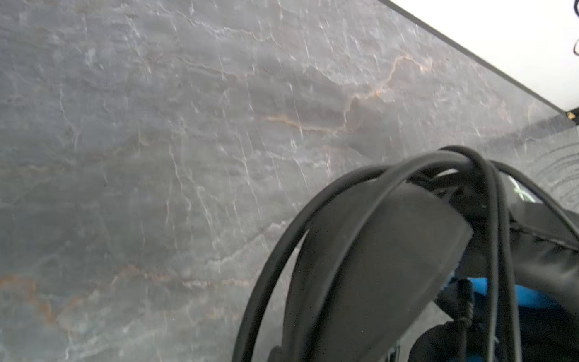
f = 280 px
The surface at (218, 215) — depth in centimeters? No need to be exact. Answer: 18 cm.
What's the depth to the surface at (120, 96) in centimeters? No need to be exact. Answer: 17 cm.
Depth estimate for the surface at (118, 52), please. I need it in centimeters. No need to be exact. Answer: 18 cm.
